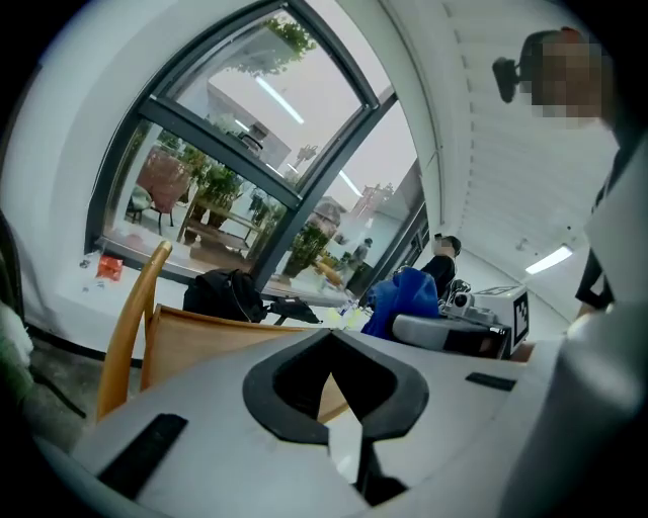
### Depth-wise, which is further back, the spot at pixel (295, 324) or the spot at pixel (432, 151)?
The spot at pixel (432, 151) lies farther out.

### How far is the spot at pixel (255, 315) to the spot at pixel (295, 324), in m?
Estimated: 0.30 metres.

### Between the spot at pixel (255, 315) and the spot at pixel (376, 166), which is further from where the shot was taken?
The farther one is the spot at pixel (376, 166).

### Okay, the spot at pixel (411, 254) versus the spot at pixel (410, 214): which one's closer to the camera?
The spot at pixel (410, 214) is the nearer one.

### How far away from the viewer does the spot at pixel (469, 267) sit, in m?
Roughly 2.64 metres from the viewpoint.

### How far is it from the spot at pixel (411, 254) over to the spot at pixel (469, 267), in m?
Close to 1.69 metres.

